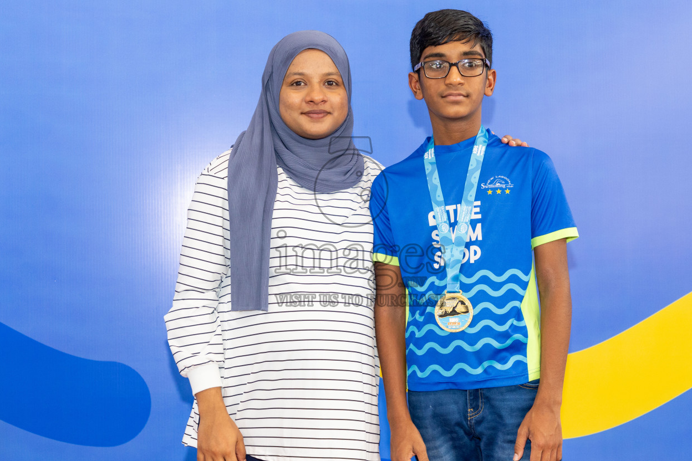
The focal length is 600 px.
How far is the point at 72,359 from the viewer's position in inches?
95.0

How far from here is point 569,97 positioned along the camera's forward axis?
100 inches

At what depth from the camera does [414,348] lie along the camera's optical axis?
1.55 meters

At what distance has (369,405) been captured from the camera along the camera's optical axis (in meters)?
1.48

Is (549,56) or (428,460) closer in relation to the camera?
(428,460)

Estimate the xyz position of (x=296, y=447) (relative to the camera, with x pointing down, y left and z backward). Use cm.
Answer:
(51, 11, -140)

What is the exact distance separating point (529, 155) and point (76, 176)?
5.91 ft

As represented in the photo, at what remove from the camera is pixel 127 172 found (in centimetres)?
246

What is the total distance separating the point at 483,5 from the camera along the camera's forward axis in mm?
2527

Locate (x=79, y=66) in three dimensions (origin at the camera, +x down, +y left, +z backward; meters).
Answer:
(-0.66, 1.08, -2.43)

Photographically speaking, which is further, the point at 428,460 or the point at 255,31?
the point at 255,31

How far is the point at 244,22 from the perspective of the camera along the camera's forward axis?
2.47m

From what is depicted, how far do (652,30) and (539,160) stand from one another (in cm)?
149

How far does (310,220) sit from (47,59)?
1.60 m

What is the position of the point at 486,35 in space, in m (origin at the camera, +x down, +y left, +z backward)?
(-0.55, -0.40, -1.67)

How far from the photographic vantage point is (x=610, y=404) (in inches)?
99.3

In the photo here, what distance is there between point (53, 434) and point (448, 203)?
1871mm

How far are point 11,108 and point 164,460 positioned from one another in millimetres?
1538

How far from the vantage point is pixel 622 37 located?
2559 millimetres

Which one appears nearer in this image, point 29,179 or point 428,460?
point 428,460

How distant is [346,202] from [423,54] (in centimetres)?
49
